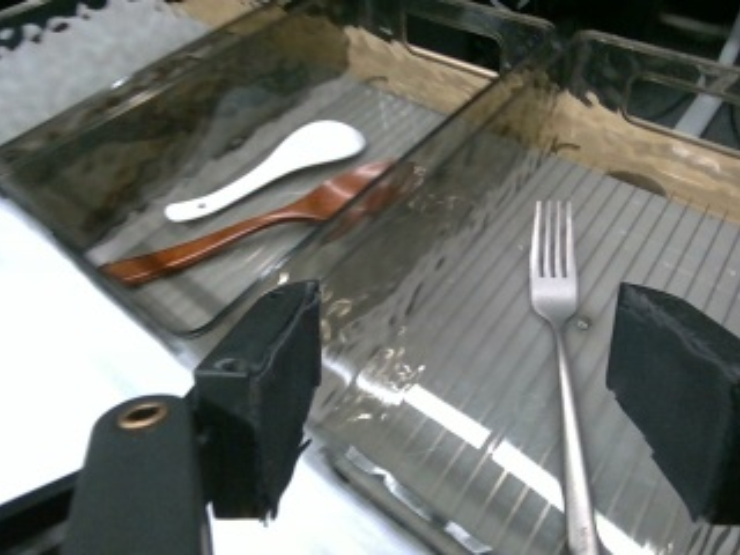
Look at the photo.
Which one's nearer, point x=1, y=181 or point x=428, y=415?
Point x=428, y=415
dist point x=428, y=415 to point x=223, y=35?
0.259 metres
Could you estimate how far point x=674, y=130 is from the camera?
0.269 metres
